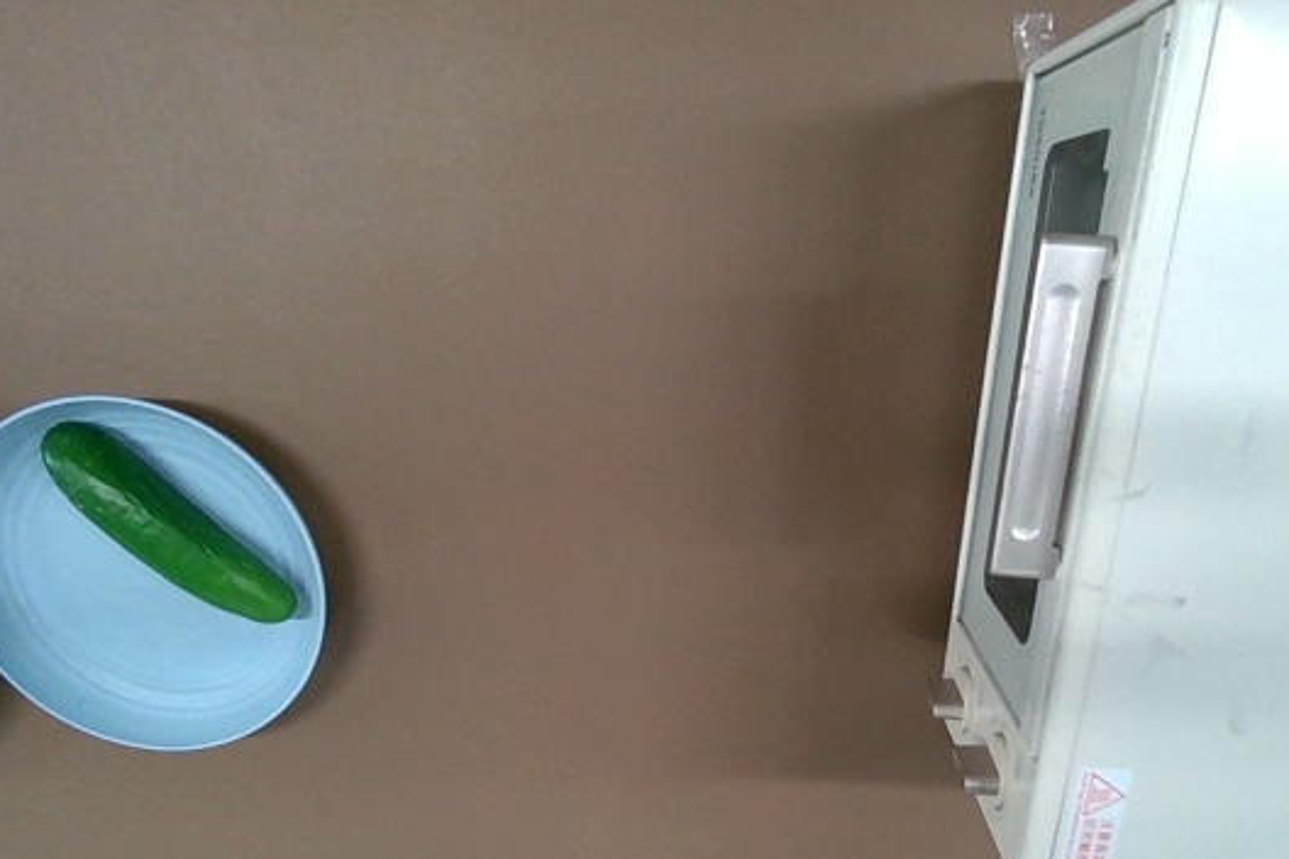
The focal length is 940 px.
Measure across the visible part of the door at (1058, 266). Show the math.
True size ≈ 29.3 cm
Edge pixels: (982, 672), (1101, 41)
Size in pixels = sqrt((1101 - 982)^2 + (672 - 41)^2) = 642 px
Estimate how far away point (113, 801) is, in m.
0.640
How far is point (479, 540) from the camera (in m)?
0.578
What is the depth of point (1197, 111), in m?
0.311
